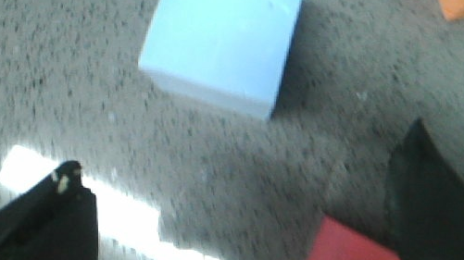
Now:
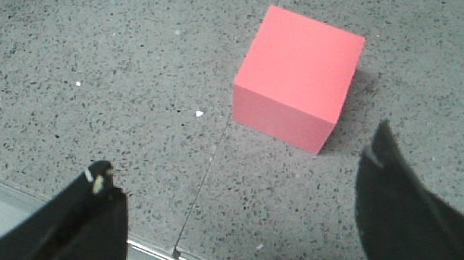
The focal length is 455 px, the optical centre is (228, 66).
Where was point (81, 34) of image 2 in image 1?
hidden
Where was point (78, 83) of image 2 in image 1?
hidden
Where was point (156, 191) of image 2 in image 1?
out of view
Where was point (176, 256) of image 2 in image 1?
out of view
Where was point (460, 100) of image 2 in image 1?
out of view
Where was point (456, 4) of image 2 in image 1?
out of view
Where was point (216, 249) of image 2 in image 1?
out of view
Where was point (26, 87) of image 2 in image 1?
out of view
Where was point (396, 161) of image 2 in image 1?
on the gripper
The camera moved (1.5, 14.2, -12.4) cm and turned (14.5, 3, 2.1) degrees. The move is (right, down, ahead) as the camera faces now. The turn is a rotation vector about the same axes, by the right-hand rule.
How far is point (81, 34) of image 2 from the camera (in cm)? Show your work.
Match in image 1: hidden, so can't triangulate
Depth ~ 34.2 cm
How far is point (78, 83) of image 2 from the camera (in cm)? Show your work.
Match in image 1: hidden, so can't triangulate
Depth ~ 32.3 cm
